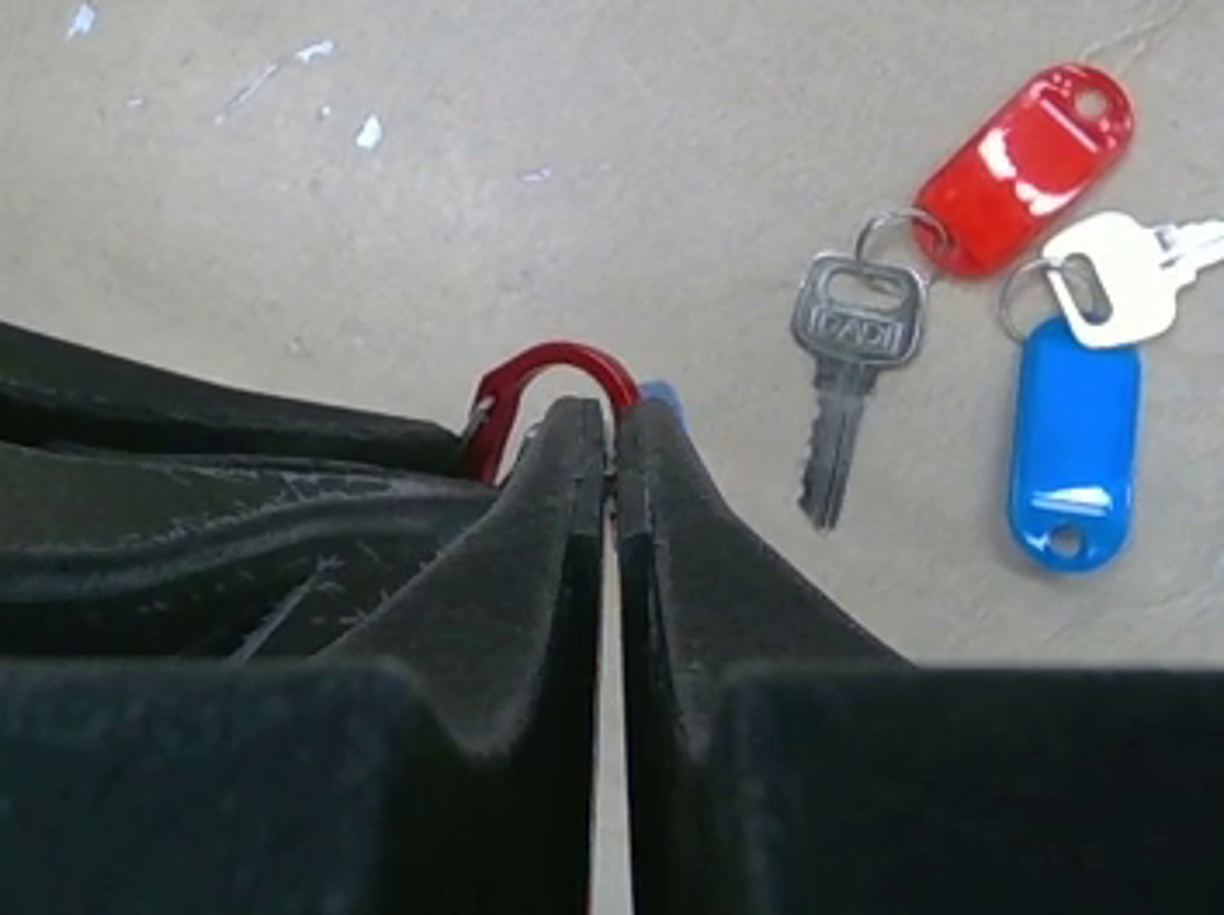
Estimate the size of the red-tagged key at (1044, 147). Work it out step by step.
Physical size: about 4.8 cm
Endpoints: (933, 259), (1112, 80)
Apparent size = sqrt((1112 - 933)^2 + (259 - 80)^2) = 253 px
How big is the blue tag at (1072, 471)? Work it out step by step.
Physical size: about 4.2 cm
Endpoints: (1065, 570), (1081, 346)
Apparent size = sqrt((1081 - 1065)^2 + (570 - 346)^2) = 225 px
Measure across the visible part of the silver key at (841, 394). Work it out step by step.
Physical size: about 5.1 cm
Endpoints: (812, 519), (872, 263)
Apparent size = sqrt((872 - 812)^2 + (519 - 263)^2) = 263 px
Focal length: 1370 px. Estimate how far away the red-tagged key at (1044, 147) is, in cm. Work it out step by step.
Depth = focal length * physical size / apparent size = 1370 * 4.8 / 253 = 26.0 cm
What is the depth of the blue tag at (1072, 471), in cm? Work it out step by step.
Depth = focal length * physical size / apparent size = 1370 * 4.2 / 225 = 25.6 cm
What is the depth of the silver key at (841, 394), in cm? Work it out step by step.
Depth = focal length * physical size / apparent size = 1370 * 5.1 / 263 = 26.6 cm
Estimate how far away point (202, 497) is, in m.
0.13
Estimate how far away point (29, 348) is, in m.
0.13
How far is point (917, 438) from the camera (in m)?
0.26
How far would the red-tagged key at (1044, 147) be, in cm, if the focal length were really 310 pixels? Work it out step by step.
Depth = focal length * physical size / apparent size = 310 * 4.8 / 253 = 5.9 cm
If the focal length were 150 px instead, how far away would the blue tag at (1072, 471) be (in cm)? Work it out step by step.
Depth = focal length * physical size / apparent size = 150 * 4.2 / 225 = 2.8 cm
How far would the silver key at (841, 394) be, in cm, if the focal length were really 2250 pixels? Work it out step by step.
Depth = focal length * physical size / apparent size = 2250 * 5.1 / 263 = 43.6 cm
